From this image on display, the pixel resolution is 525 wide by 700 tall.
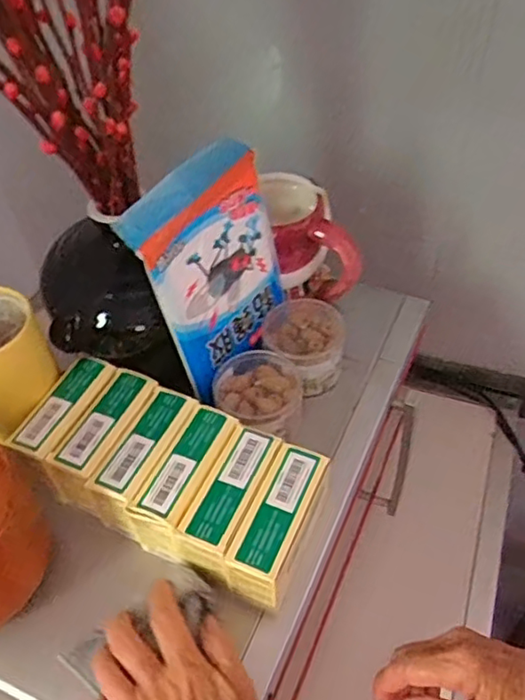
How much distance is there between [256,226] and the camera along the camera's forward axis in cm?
53.6

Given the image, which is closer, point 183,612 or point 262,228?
point 183,612

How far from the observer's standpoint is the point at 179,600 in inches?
16.54

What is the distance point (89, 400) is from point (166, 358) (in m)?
0.07

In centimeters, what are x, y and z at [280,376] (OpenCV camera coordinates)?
(1.6, 2.4, 55.3)

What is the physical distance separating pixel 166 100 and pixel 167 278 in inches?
22.79

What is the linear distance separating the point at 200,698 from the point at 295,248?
401mm

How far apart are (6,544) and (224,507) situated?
15.1cm

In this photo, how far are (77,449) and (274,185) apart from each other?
34.4cm

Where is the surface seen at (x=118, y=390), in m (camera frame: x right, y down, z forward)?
(-0.120, 0.034, 0.511)

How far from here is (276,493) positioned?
0.44m

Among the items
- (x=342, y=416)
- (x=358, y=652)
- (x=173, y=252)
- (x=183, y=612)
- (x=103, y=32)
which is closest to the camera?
(x=103, y=32)

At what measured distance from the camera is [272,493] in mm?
438

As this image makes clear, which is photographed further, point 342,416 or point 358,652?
point 358,652

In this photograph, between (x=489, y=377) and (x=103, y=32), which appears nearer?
(x=103, y=32)

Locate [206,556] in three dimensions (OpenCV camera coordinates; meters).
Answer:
(-0.040, 0.145, 0.423)

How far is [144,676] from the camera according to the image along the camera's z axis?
38.2 cm

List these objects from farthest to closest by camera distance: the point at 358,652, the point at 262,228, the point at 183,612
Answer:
the point at 358,652 → the point at 262,228 → the point at 183,612

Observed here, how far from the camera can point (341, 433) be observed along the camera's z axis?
59.6 cm

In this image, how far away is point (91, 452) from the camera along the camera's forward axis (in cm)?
46.9

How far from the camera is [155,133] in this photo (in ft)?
3.32

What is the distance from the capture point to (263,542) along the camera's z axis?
1.350 ft

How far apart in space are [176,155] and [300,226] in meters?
0.54
